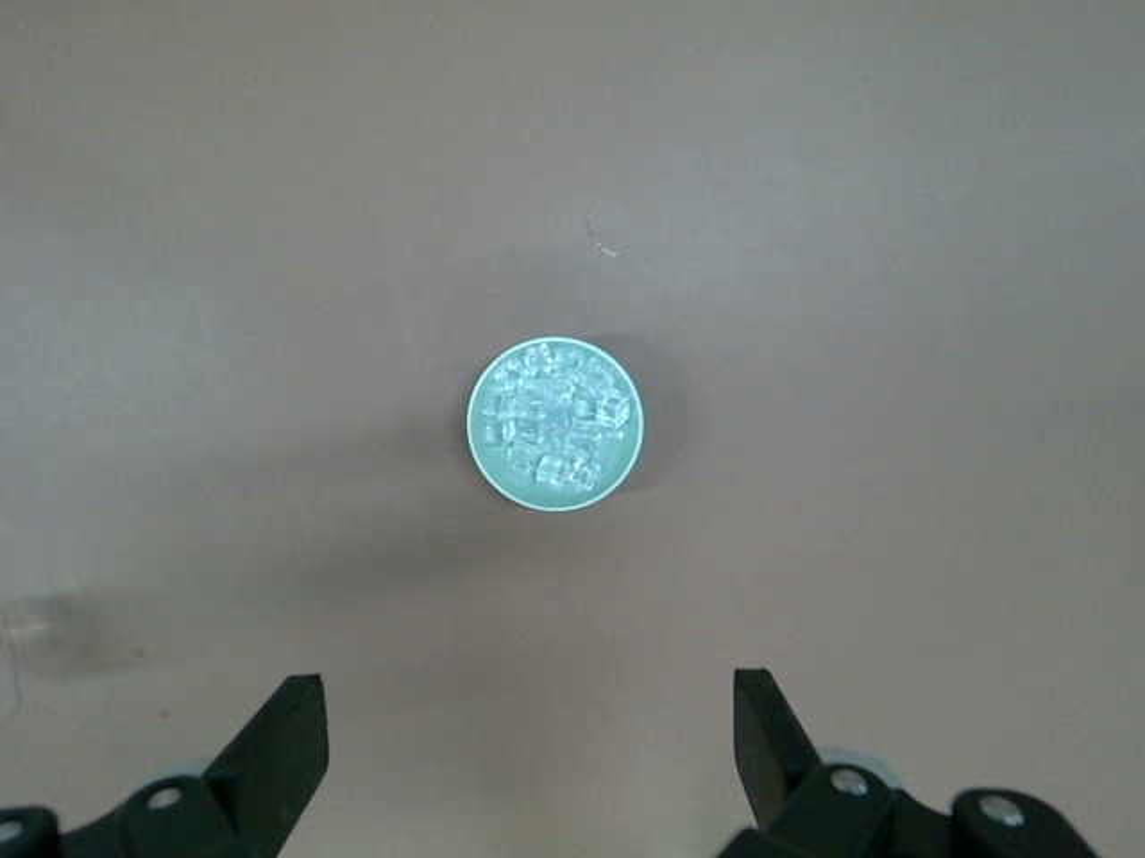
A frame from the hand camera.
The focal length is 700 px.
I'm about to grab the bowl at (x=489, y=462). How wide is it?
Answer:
Something like 5.4 inches.
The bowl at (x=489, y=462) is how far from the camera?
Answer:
The depth is 21.6 inches.
